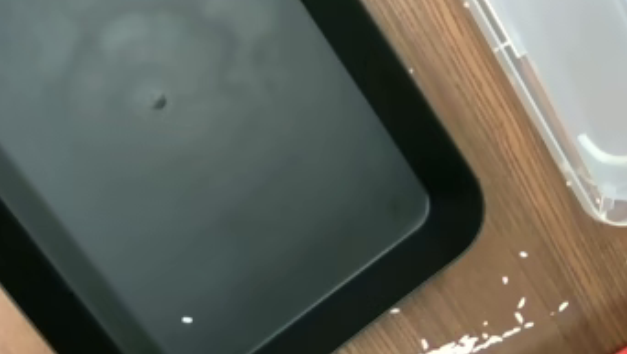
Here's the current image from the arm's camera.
farther from camera (the surface at x=543, y=331 vs the surface at x=26, y=61) ... the surface at x=543, y=331
sensor-to-surface at x=101, y=239 distance ... 278 mm
the surface at x=316, y=281 z distance from camera ... 296 mm
the surface at x=50, y=221 depth ... 274 mm
